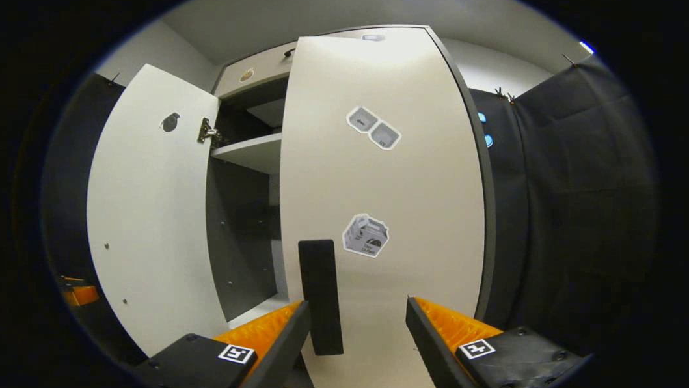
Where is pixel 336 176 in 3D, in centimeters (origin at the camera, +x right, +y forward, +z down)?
(-1.0, 24.1, -2.4)

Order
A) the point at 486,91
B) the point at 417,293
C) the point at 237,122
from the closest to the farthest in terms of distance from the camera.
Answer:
the point at 417,293, the point at 237,122, the point at 486,91

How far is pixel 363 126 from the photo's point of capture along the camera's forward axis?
0.814 ft

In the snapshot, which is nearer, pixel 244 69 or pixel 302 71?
pixel 302 71

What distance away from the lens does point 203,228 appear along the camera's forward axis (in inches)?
12.92

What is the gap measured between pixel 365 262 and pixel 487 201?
18.2 centimetres

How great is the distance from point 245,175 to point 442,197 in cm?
46.5

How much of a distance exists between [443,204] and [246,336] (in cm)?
24.1

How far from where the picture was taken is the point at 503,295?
2.319 ft

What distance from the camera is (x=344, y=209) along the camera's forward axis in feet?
0.77

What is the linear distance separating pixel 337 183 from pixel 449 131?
0.17 meters

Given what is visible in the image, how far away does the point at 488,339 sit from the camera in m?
0.05

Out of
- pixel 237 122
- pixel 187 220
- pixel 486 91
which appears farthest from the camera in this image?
pixel 486 91

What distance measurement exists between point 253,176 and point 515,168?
1.13 meters

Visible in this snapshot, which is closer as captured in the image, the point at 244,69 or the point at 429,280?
the point at 429,280

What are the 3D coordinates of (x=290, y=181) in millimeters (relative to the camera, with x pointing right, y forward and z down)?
(-64, 243, -18)

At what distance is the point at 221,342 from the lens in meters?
0.06

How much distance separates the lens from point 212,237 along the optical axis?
35.4cm

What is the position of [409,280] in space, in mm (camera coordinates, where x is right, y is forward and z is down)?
(78, 220, 116)

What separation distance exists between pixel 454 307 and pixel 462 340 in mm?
192

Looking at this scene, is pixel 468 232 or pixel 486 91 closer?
pixel 468 232

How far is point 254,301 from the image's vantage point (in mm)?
449

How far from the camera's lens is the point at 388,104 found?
0.825 feet
